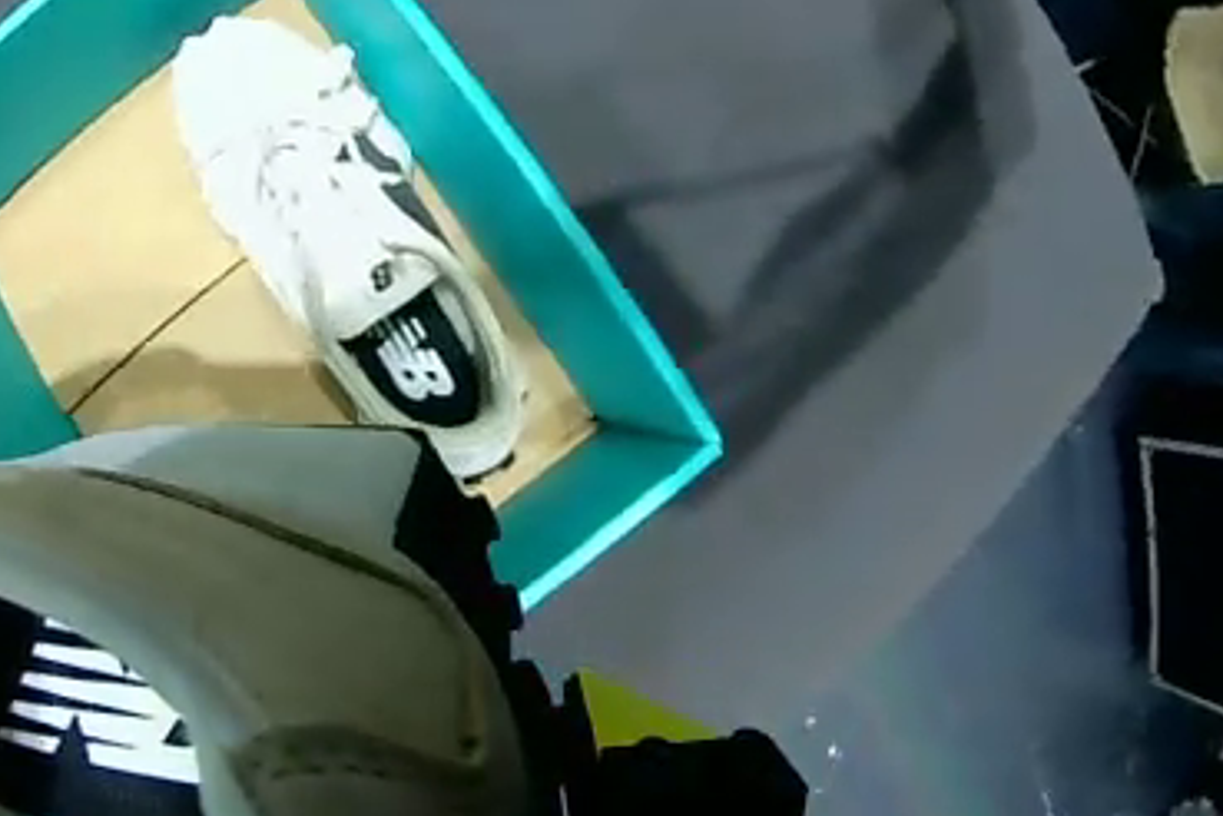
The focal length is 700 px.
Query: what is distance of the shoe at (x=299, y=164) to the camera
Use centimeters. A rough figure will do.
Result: ~31 centimeters.
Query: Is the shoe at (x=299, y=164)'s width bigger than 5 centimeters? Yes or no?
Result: Yes.
